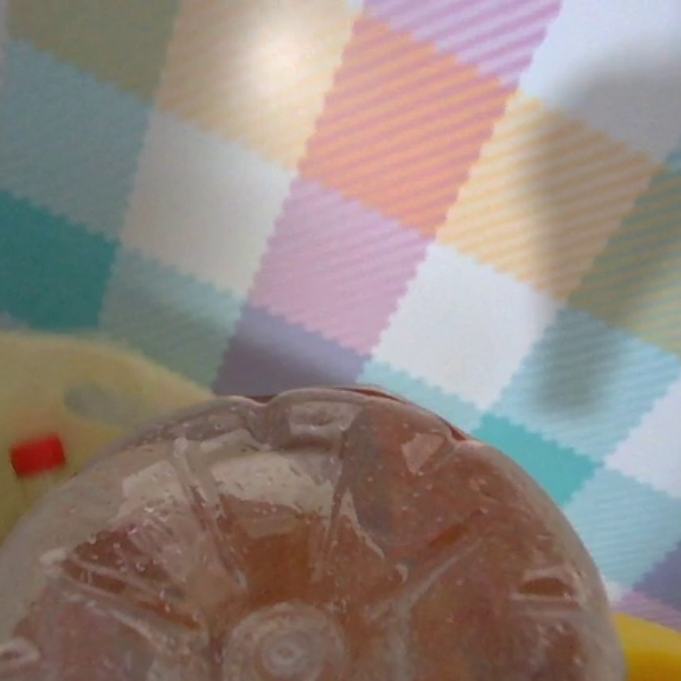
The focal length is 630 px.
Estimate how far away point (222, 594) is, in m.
0.063
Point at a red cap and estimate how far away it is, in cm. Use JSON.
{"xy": [37, 455], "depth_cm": 37.0}
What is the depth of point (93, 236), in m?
0.394
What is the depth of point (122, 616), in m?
0.060
